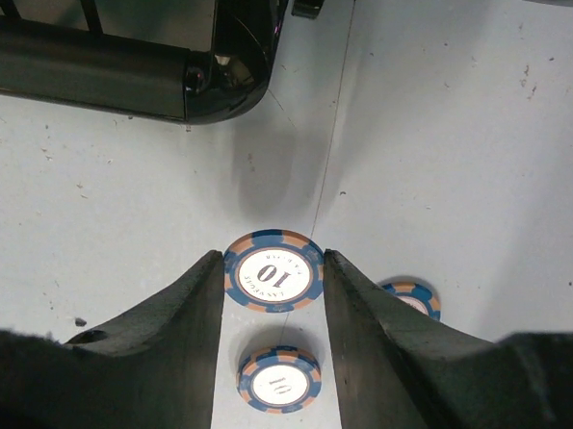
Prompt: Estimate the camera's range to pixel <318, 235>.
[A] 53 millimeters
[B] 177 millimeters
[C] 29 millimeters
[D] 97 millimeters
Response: B

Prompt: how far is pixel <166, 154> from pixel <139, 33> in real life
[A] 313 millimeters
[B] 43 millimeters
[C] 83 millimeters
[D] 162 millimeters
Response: B

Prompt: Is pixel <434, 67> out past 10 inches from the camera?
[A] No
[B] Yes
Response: A

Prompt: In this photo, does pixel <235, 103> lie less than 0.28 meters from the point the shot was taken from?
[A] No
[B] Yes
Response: B

